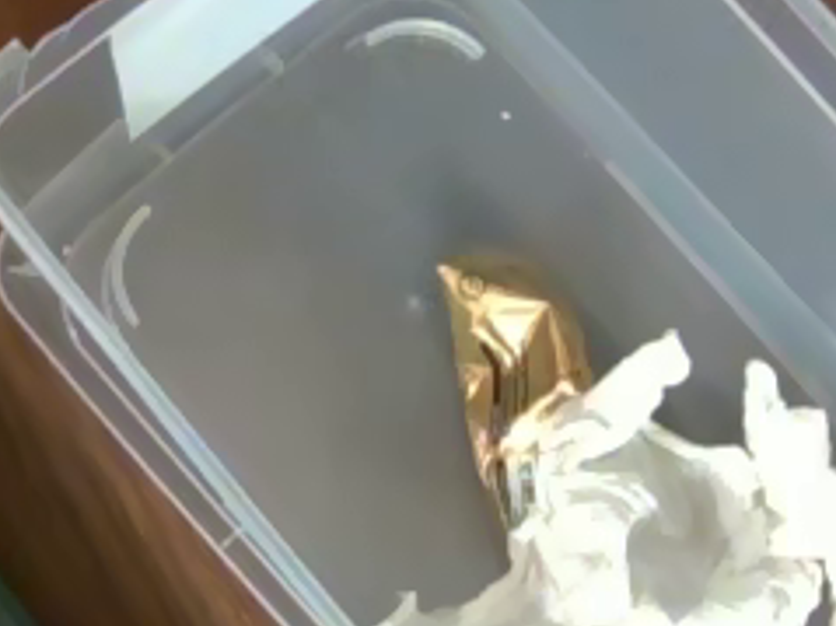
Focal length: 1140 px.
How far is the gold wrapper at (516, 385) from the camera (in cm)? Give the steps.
Real span ≈ 3.9 cm
Opposite edges: (462, 396), (589, 372)
Span in pixels = √((589 − 462)² + (396 − 372)²) = 129 px
Distance from the camera = focal length × real span / span in pixels = 1140 × 3.9 / 129 = 34.5 cm
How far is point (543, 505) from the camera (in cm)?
31.3
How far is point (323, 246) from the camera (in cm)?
36.5
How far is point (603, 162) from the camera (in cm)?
37.3
